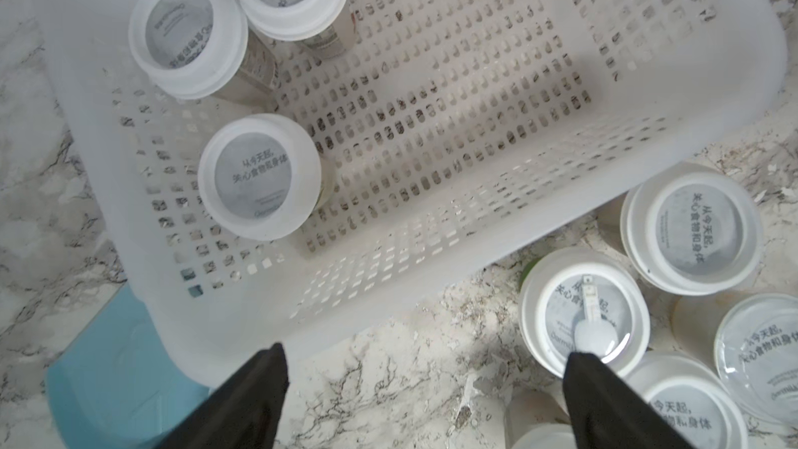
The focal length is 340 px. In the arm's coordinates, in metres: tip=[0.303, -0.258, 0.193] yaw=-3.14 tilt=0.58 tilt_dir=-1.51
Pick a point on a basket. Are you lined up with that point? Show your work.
Basket: at (750, 39)
Spot straight below the gripper: (429, 300)
Offset right in the image ≈ 0.155 m
Offset up in the image ≈ 0.118 m
Image right, in the arm's axes = (cos(yaw), sin(yaw)) = (cos(-3.14), sin(-3.14)) = (-1.000, -0.002)
Image up, in the arm's axes = (-sin(yaw), cos(yaw)) = (0.002, -1.000)
Move = offset right × image right + offset up × image up = 0.155 × (-1.000, -0.002) + 0.118 × (0.002, -1.000) = (-0.155, -0.118) m
Goal = tip + move = (0.303, -0.258) + (-0.155, -0.118) = (0.148, -0.376) m
Distance to move = √((-0.155)² + (-0.118)²) = 0.195 m
Lined up (within 0.02 m)? 0.195 ≥ 0.02, so no
